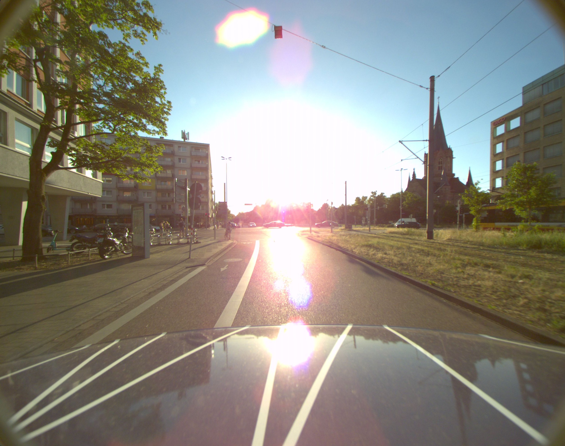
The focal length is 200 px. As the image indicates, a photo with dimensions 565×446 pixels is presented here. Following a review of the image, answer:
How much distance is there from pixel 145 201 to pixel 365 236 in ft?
157

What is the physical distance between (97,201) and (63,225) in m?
32.3

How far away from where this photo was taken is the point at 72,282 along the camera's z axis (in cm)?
554

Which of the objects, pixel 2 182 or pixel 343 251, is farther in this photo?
pixel 2 182

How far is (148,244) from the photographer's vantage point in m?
8.31

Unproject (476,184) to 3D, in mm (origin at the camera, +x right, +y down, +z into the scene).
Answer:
(21143, -4414, 21725)

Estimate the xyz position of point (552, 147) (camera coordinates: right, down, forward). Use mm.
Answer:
(43281, -12409, 31900)

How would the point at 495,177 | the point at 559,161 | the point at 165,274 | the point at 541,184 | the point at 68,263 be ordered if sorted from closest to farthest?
the point at 165,274 → the point at 68,263 → the point at 541,184 → the point at 559,161 → the point at 495,177

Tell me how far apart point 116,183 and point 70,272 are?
159 ft

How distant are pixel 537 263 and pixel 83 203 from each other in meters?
62.6

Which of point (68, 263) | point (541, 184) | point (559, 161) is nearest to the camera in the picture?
point (68, 263)

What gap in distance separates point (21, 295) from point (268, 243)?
1121cm

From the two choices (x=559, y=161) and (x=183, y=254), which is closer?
(x=183, y=254)

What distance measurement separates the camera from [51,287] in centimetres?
512

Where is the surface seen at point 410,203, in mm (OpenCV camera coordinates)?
(46512, -8021, 72506)

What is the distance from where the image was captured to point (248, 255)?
32.4 ft

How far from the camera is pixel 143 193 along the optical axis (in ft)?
148

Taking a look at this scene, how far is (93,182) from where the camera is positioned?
17.8 m

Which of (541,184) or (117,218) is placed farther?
(117,218)

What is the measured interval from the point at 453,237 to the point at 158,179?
54.6m

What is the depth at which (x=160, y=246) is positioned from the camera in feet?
43.7

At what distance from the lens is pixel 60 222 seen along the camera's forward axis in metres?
17.6

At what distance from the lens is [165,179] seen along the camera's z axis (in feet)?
155
